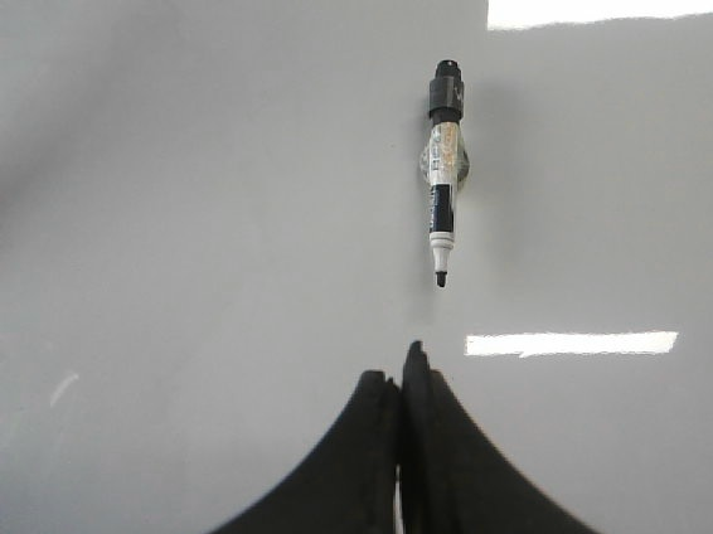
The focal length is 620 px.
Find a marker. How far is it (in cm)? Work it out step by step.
Pixel: (446, 166)
Endpoints: (445, 61), (445, 276)
Span in the image = 276 - 61 = 215 px
Physical span: about 12.7 cm
Depth = focal length * physical span / span in the image = 620 * 12.7 / 215 = 36.6 cm
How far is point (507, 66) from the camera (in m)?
0.394
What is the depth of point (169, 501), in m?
0.349
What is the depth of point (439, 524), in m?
0.074
